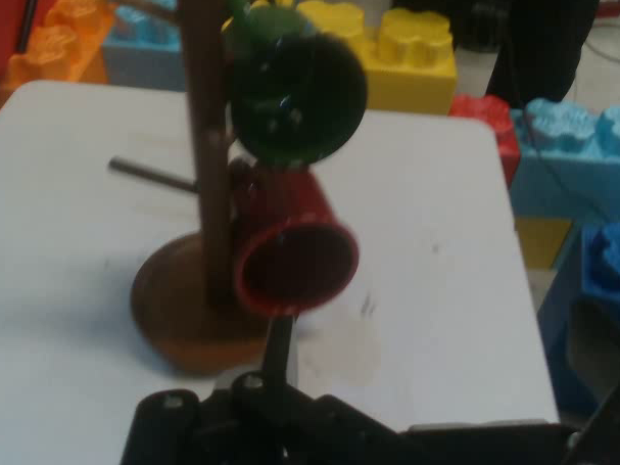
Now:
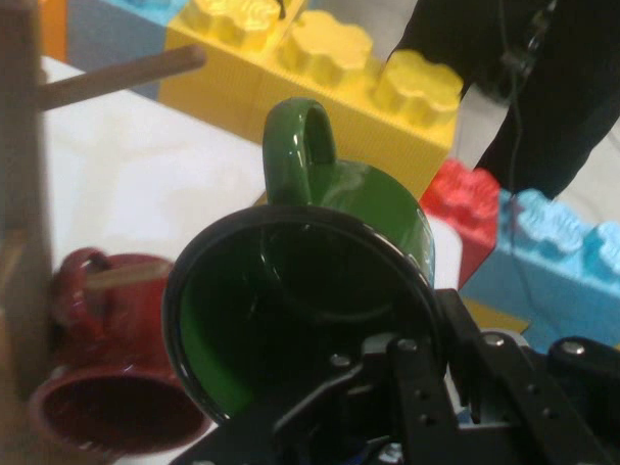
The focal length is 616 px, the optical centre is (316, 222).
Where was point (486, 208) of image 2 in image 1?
[503, 125]
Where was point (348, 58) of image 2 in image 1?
[348, 28]
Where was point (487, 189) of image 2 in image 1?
[498, 109]
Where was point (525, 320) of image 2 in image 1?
[567, 219]
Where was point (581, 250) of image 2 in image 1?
[596, 137]
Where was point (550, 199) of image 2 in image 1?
[555, 102]
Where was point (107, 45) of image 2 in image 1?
[145, 84]
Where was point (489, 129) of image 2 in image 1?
[481, 76]
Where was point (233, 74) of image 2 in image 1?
hidden
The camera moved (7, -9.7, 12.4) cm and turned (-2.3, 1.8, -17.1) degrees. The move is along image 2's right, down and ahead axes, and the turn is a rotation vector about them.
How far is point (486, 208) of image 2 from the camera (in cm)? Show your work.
Same point in image 1: (503, 125)
Lens distortion: small
Corrected for the turn = (503, 125) rotated by (2.3, -1.8, 17.1) degrees = (507, 157)
Shift in y = 157 − 208 = -51 px
Pixels from centre = 157 − 222 = -65 px
Depth = (focal length × move down − pixels from centre × move ahead) / shift = (616 × (-9.7) − (-65) × 12.4) / (-51) = (-5975.2 − (-806)) / (-51) = -5169.2 / (-51) = 101.4 cm
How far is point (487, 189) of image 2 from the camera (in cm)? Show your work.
Same point in image 1: (498, 109)
Lens distortion: small
Corrected for the turn = (498, 109) rotated by (2.3, -1.8, 17.1) degrees = (507, 141)
Shift in y = 141 − 189 = -48 px
Pixels from centre = 141 − 222 = -81 px
Depth = (focal length × move down − pixels from centre × move ahead) / shift = (616 × (-9.7) − (-81) × 12.4) / (-48) = (-5975.2 − (-1004.4)) / (-48) = -4970.8 / (-48) = 103.6 cm
